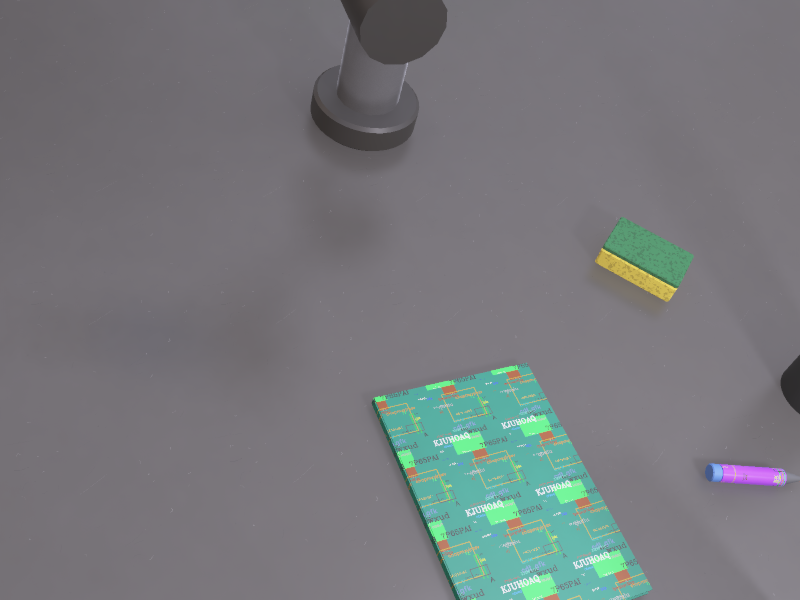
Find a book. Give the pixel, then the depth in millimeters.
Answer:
(506, 492), 819 millimeters

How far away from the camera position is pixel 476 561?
2.530 ft

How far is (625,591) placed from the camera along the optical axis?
2.565 feet

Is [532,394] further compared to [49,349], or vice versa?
[532,394]

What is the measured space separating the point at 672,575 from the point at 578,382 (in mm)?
206

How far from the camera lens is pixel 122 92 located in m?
1.061

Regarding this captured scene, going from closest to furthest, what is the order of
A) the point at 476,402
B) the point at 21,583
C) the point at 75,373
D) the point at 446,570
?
the point at 21,583
the point at 446,570
the point at 75,373
the point at 476,402

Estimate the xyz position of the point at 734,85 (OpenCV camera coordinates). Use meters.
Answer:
(0.484, -0.310, 1.337)

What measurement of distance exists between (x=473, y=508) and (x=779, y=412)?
1.212 ft

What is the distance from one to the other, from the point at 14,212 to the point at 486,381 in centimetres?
49.5

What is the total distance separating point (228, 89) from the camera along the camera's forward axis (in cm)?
110.2

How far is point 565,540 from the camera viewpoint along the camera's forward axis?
0.801 metres

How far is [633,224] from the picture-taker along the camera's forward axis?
1051 millimetres

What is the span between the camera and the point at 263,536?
2.483 ft

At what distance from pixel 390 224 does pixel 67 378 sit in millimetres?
378

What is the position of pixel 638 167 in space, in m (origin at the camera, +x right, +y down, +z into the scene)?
(0.301, -0.168, 1.169)

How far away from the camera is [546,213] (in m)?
1.078

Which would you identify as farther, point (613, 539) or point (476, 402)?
point (476, 402)
